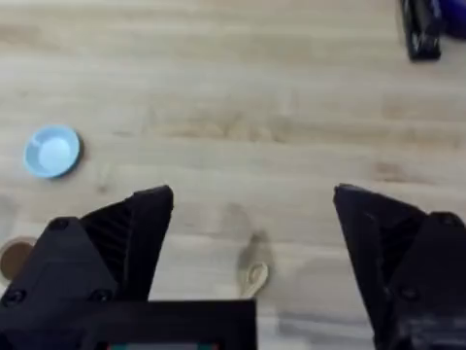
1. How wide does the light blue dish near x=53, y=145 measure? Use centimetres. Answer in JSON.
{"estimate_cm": 8.1}
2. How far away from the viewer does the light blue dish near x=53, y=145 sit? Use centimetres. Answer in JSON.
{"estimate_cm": 50.4}
